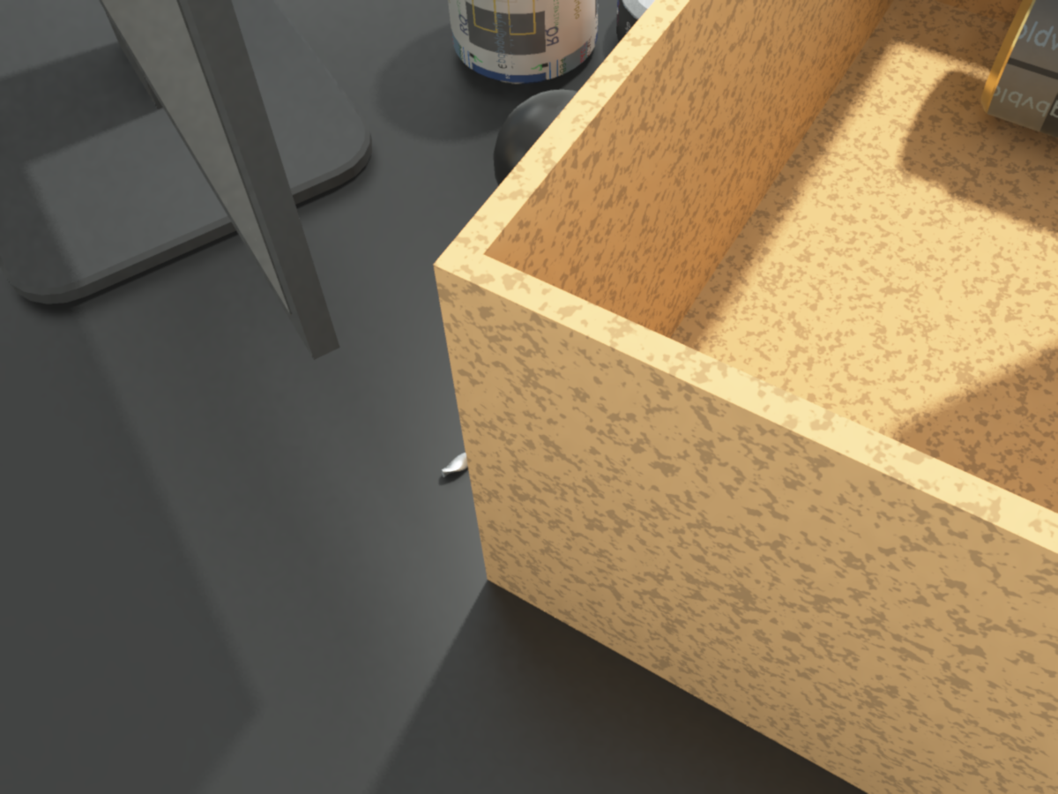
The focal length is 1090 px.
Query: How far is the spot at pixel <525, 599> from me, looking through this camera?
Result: 376 mm
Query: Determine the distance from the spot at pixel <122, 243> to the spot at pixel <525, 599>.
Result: 234 mm
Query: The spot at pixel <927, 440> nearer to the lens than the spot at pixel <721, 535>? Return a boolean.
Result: False
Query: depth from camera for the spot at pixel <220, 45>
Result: 214 mm
